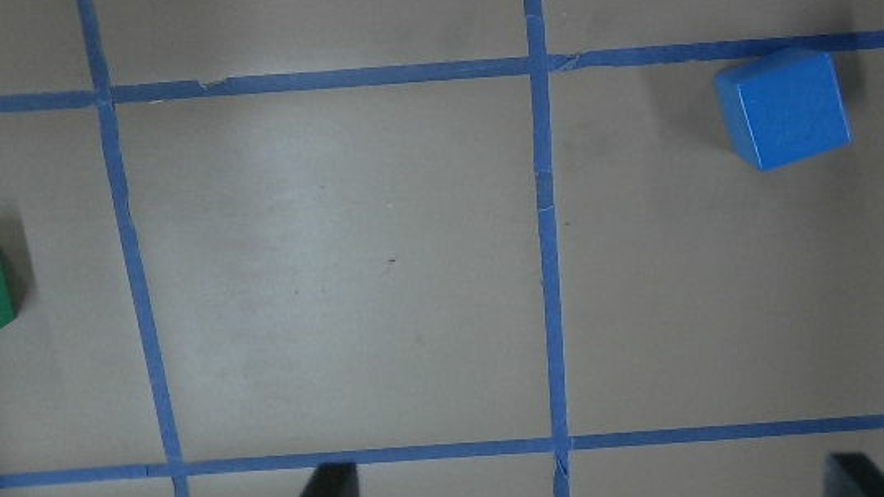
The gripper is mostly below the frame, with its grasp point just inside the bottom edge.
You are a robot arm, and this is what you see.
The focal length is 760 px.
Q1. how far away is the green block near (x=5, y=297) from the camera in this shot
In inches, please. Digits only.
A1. 17.6

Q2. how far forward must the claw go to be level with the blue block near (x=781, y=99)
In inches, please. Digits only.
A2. 9.2

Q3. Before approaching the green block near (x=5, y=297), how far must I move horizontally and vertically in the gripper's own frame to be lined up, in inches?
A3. left: 12.7 / down: 1.0

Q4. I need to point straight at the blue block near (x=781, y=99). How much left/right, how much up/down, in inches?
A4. right: 4.5 / up: 3.4

